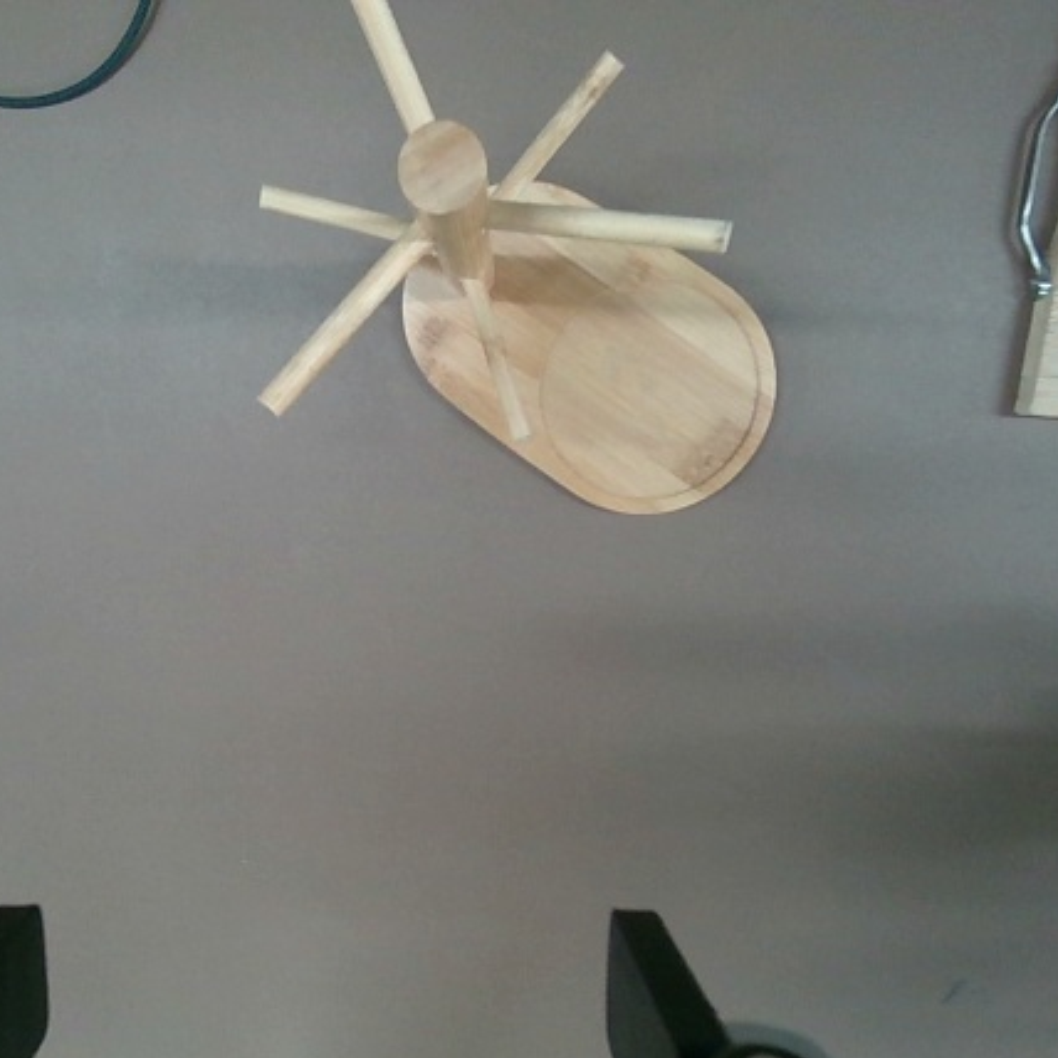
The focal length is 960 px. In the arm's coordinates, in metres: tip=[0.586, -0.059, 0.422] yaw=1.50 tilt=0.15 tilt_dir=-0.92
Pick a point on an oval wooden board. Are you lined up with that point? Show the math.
Oval wooden board: at (639, 357)
Where the gripper would land: (446, 577)
Gap right in the image ~ 0.108 m
Gap up in the image ~ 0.126 m
Image right, in the arm's axes = (cos(yaw), sin(yaw)) = (cos(1.50), sin(1.50)) = (0.071, 0.997)
Image up, in the arm's axes = (-sin(yaw), cos(yaw)) = (-0.997, 0.071)
Move = gap right * image right + gap up * image up = 0.108 * (0.071, 0.997) + 0.126 * (-0.997, 0.071) = (-0.118, 0.117) m
Target = tip + move = (0.586, -0.059) + (-0.118, 0.117) = (0.468, 0.058) m
Length of the move = sqrt((-0.118)**2 + 0.117**2) = 0.166 m
Lined up (within 0.02 m)? 0.166 >= 0.02, so no
